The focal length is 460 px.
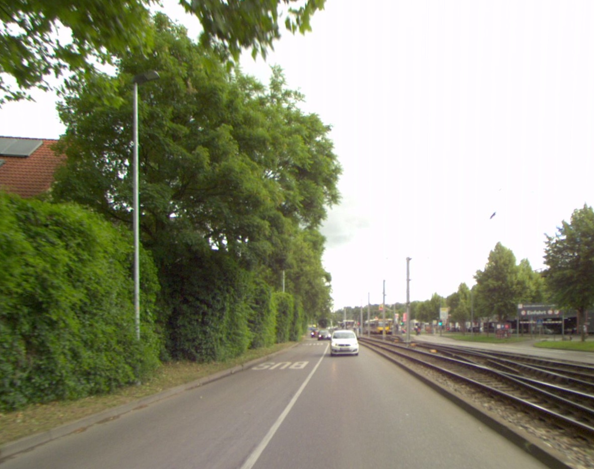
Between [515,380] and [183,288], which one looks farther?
[183,288]

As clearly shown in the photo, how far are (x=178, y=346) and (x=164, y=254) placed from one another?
151 inches

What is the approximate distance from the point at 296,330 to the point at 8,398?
150 feet

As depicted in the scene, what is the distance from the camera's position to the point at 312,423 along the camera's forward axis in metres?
7.73

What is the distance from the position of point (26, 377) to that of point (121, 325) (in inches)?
135

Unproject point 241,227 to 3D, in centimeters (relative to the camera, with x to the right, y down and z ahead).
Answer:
(-180, -13, 1634)

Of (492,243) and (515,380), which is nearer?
(515,380)

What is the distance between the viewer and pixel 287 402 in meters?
10.1

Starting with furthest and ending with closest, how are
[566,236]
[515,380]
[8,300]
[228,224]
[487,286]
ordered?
[487,286] → [566,236] → [228,224] → [515,380] → [8,300]

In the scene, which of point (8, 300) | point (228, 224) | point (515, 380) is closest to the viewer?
point (8, 300)

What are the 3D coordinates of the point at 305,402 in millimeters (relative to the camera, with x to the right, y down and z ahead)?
(208, 3868, 10136)

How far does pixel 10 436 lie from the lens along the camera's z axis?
6.82 m

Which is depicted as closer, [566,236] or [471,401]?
[471,401]

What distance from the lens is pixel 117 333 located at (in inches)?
437

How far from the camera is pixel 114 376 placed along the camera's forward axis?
10.6 meters

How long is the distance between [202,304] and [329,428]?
12444 mm

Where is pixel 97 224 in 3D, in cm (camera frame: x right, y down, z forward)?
(-503, -13, 1268)

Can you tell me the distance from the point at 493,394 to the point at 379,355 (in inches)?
633

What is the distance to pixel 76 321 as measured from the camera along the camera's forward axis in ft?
32.5

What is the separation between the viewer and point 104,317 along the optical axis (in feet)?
35.0

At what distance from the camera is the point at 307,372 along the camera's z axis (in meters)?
17.0

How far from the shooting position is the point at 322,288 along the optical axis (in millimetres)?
50975

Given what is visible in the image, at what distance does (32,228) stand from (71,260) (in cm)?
84
